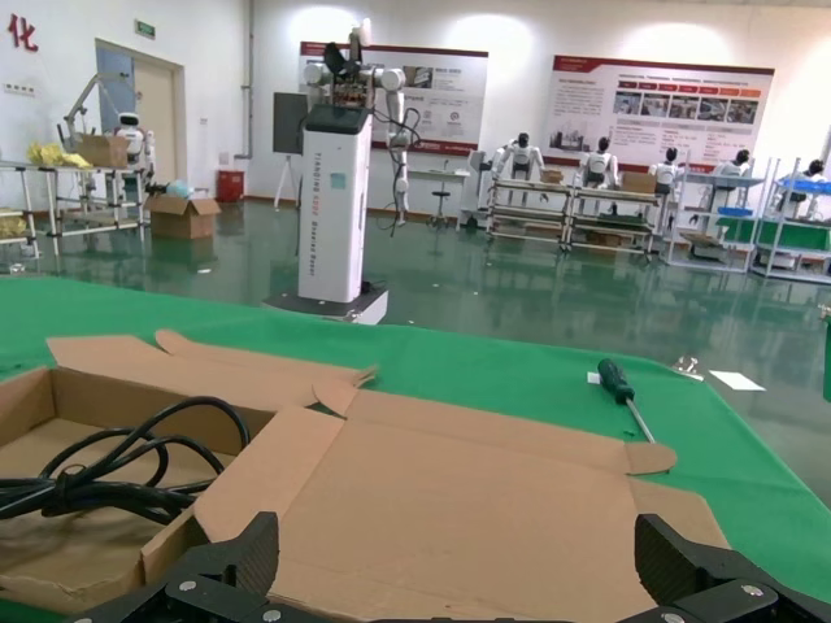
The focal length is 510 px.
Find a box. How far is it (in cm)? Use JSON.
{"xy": [186, 219], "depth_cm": 504.6}
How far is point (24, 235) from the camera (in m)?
3.942
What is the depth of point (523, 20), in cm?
598.1
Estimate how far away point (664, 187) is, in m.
5.536
